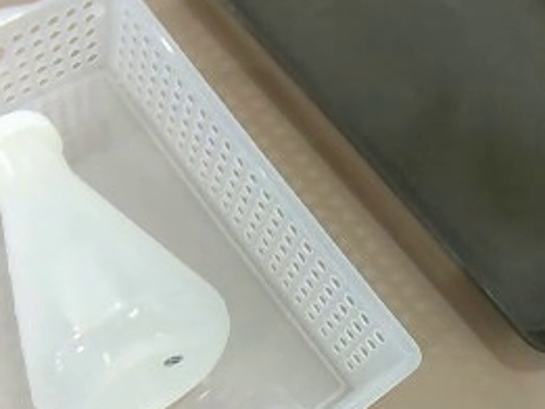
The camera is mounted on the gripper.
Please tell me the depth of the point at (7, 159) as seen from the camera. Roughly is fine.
around 394 mm

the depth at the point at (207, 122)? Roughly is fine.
around 412 mm

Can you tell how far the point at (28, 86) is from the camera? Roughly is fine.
around 453 mm

